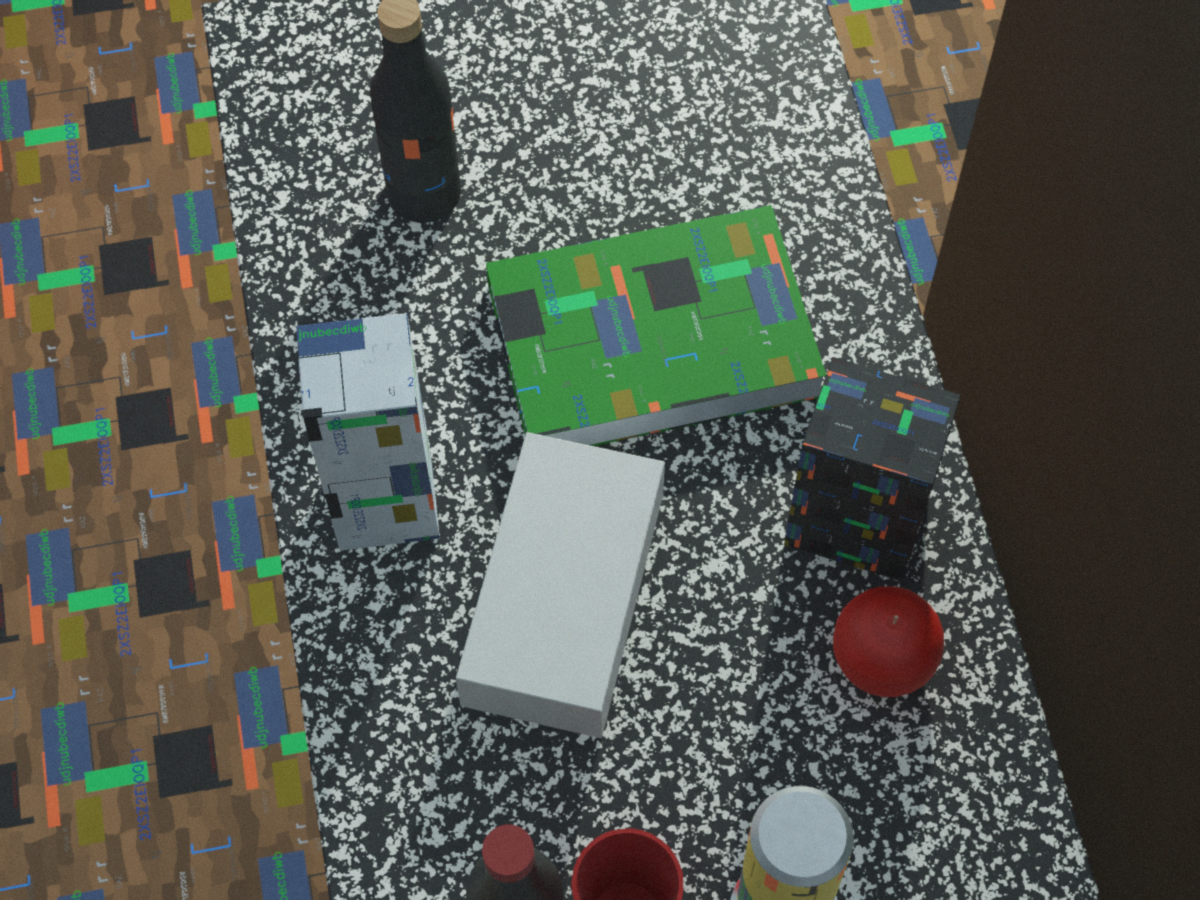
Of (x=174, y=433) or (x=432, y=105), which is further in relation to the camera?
(x=174, y=433)

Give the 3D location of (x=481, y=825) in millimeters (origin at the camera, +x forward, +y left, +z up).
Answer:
(1489, 82, -261)

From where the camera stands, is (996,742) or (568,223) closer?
(996,742)

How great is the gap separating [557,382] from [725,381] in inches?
4.95

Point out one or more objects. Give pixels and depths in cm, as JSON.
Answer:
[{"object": "box", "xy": [868, 467], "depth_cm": 143.0}]

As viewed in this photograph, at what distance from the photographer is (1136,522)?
1937 mm

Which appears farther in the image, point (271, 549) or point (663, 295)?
point (271, 549)

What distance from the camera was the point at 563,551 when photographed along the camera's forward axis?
1518mm

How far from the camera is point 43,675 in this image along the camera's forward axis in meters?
2.468

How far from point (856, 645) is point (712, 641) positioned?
0.117 m

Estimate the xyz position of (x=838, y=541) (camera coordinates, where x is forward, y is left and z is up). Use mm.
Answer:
(1545, -172, -66)

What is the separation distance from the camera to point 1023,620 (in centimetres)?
237.7

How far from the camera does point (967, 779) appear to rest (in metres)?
1.502

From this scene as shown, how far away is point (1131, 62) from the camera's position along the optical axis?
1.746 meters

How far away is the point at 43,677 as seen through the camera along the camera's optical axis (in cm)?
246.7

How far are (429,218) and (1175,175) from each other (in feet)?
1.942

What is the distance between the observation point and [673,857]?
54.68 inches

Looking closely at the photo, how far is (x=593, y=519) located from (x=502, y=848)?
1.119 feet
